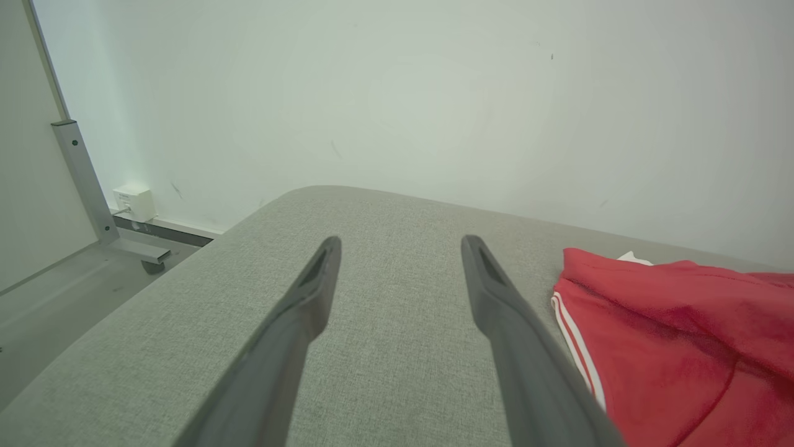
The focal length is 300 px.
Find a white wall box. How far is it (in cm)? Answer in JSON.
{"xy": [133, 201], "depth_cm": 81.7}
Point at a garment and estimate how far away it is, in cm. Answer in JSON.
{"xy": [675, 335], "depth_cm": 25.2}
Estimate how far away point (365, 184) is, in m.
0.693
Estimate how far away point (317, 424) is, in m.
0.191
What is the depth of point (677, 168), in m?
0.553
